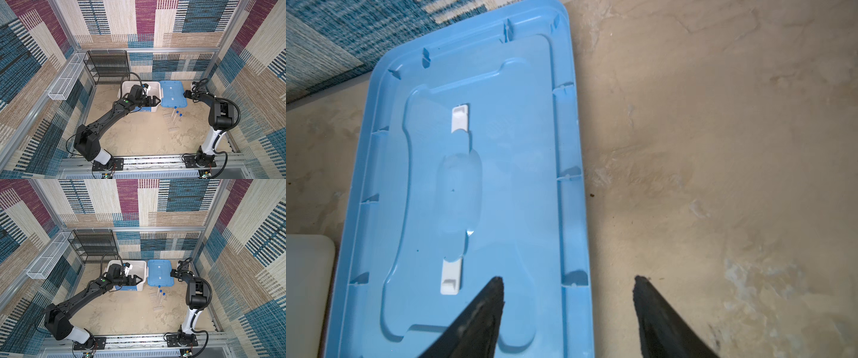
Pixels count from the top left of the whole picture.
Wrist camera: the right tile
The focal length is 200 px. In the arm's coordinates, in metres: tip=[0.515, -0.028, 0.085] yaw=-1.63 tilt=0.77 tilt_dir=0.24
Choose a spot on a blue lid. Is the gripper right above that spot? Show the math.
Blue lid: pixel (477, 174)
Going straight down, the gripper lands at: (587, 270)
Offset right in the image: about -0.102 m
Offset up in the image: about 0.075 m
Image right, in the arm's axes = (cos(yaw), sin(yaw)) = (cos(-1.63), sin(-1.63)) = (-0.059, -0.998)
Image up, in the arm's axes = (-sin(yaw), cos(yaw)) = (0.998, -0.059)
Move = offset right * image right + offset up * image up = -0.102 * (-0.059, -0.998) + 0.075 * (0.998, -0.059) = (0.081, 0.097) m
Goal = tip + move = (0.515, -0.028) + (0.081, 0.097) = (0.596, 0.069) m
Distance to move = sqrt(0.081^2 + 0.097^2) = 0.126 m
Lined up (within 0.02 m)? 0.126 >= 0.02, so no
